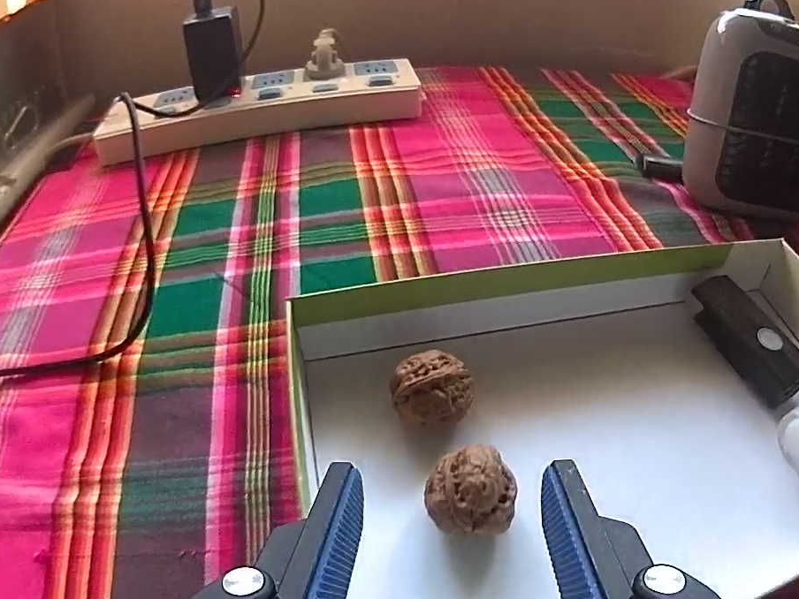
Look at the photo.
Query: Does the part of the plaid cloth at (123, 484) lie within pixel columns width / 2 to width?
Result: no
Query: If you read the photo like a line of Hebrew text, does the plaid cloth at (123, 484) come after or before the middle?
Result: after
